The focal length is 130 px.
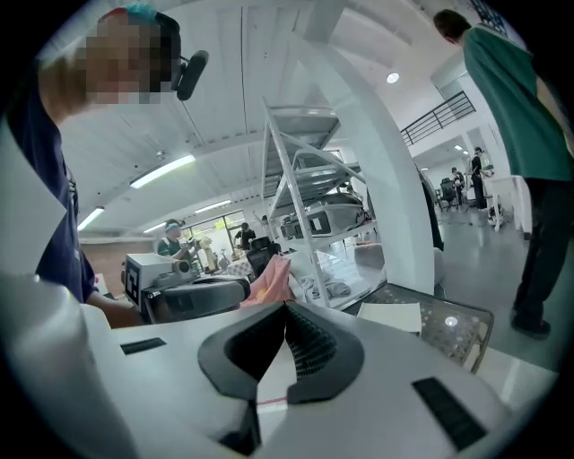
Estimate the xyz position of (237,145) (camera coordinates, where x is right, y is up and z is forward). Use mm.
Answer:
(-790, 1328, 1882)

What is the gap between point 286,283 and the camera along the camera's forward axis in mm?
1264

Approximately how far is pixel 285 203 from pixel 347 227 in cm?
78.2

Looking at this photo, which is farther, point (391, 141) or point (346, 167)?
point (346, 167)

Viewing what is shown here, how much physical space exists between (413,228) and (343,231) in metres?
0.374

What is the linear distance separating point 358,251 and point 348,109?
1.167 meters

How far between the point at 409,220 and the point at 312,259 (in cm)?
52.0

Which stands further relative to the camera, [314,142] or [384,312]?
[314,142]

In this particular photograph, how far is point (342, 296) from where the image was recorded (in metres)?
0.831

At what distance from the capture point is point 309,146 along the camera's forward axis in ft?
2.224

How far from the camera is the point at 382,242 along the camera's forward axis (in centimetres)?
71.3

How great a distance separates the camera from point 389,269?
698 millimetres

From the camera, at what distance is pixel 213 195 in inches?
144.28

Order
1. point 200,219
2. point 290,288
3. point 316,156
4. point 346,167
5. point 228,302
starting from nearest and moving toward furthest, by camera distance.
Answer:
1. point 228,302
2. point 346,167
3. point 316,156
4. point 290,288
5. point 200,219

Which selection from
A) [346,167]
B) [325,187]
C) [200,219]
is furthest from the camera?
[200,219]

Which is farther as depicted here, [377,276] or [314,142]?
[314,142]

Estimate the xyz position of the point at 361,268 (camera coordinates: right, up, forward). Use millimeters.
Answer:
(690, -364, 1128)

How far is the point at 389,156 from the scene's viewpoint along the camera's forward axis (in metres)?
0.507

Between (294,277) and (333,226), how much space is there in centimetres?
88.2

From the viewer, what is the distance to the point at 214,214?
13.869 feet

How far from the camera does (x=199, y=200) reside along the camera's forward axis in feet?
11.984

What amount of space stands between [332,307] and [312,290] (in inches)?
9.09

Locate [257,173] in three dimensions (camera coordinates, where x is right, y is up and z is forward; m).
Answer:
(-0.782, 1.498, 3.445)
